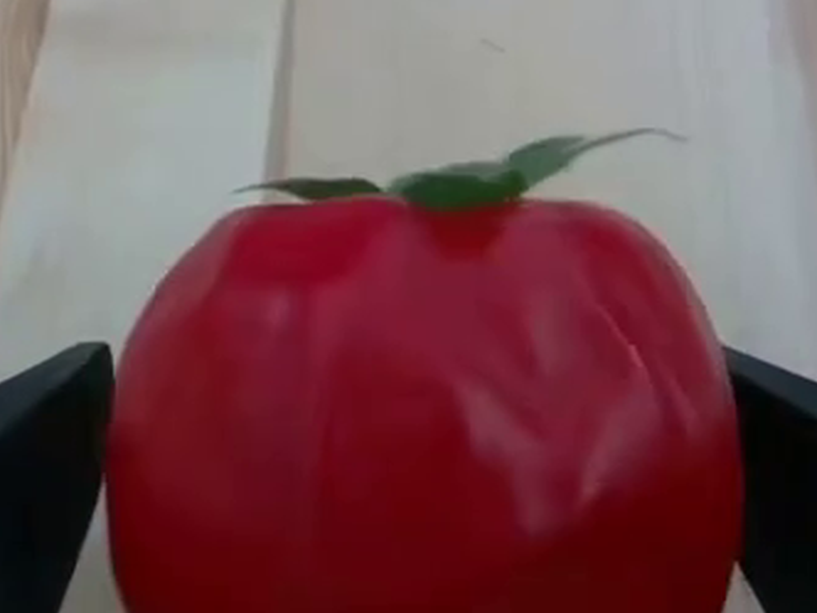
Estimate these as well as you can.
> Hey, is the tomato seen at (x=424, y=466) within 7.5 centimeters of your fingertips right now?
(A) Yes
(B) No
(A) Yes
